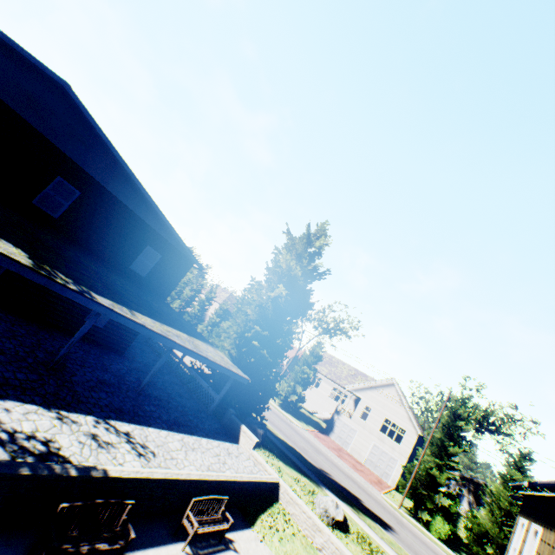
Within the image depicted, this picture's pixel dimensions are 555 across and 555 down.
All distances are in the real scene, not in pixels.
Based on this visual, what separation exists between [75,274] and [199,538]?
9.96 m

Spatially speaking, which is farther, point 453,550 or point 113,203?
point 453,550

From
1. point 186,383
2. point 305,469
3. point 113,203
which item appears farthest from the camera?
point 186,383

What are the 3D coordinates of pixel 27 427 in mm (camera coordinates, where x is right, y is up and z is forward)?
(-6286, -3780, 6973)

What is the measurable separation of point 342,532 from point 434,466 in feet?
63.1

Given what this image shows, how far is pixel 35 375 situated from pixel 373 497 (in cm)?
2688

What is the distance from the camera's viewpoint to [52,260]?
9.98 m

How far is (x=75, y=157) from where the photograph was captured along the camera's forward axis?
12.5m

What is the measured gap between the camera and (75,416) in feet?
28.2

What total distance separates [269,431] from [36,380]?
55.6 ft

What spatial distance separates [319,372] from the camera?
4847 centimetres

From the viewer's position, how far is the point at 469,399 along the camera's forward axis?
42812 mm

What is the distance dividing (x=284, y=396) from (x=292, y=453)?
19381 mm

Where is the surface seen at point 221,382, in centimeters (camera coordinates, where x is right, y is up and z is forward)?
(-362, -682, 1797)

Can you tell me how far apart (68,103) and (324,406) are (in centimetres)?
4684

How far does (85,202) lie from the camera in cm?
1323

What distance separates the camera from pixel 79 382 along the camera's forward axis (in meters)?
10.6

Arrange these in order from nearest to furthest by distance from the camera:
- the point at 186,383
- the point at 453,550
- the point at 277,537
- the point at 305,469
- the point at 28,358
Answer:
the point at 28,358 → the point at 277,537 → the point at 305,469 → the point at 186,383 → the point at 453,550

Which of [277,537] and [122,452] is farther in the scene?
[277,537]

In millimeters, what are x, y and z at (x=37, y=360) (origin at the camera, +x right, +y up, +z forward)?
(-8803, -3040, 10188)

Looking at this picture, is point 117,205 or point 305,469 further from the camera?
point 305,469

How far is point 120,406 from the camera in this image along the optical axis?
10938 millimetres

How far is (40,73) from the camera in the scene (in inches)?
435
